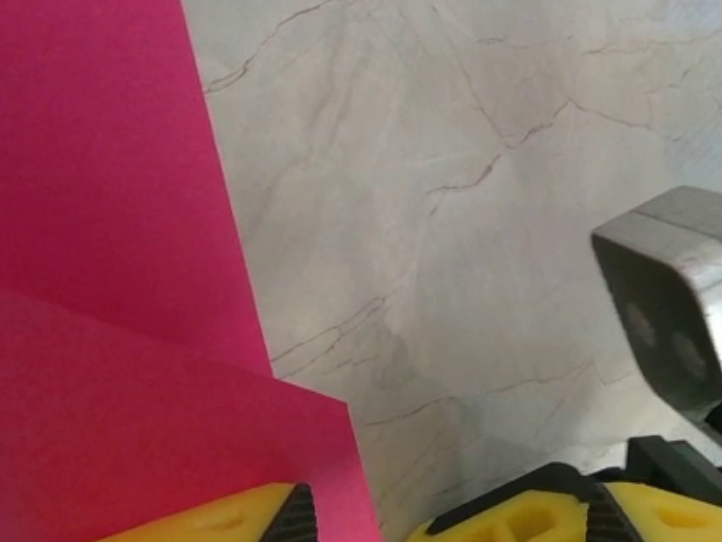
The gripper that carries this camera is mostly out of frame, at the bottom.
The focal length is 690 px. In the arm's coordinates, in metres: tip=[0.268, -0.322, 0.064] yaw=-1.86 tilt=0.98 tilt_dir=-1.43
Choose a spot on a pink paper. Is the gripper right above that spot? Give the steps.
Pink paper: pixel (63, 430)
Going straight down, the gripper lands at: (347, 483)
Error right in the image ≈ -0.039 m
Error up in the image ≈ 0.019 m
Image right, in the arm's axes = (cos(yaw), sin(yaw)) = (cos(-1.86), sin(-1.86)) = (-0.285, -0.958)
Image up, in the arm's axes = (-sin(yaw), cos(yaw)) = (0.958, -0.285)
Move = error right × image right + error up × image up = -0.039 × (-0.285, -0.958) + 0.019 × (0.958, -0.285) = (0.029, 0.032) m
Goal = tip + move = (0.268, -0.322) + (0.029, 0.032) = (0.297, -0.290) m
Distance to move = √(0.029² + 0.032²) = 0.043 m
Lined up (within 0.02 m)? 0.043 ≥ 0.02, so no
